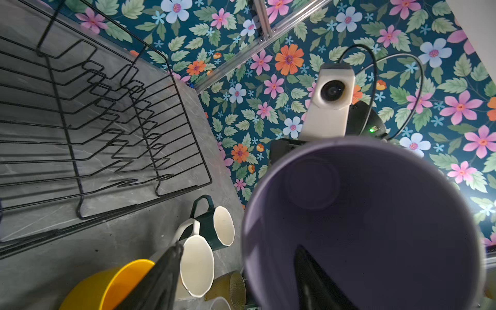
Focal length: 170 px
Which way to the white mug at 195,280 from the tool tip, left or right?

Left.

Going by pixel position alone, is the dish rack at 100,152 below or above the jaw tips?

Above.

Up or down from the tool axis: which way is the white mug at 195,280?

Down.

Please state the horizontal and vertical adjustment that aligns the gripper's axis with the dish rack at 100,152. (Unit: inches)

Left: 10.0 in and down: 2.0 in.

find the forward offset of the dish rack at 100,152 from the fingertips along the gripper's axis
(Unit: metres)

0.236 m.

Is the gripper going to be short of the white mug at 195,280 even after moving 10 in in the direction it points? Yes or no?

No.

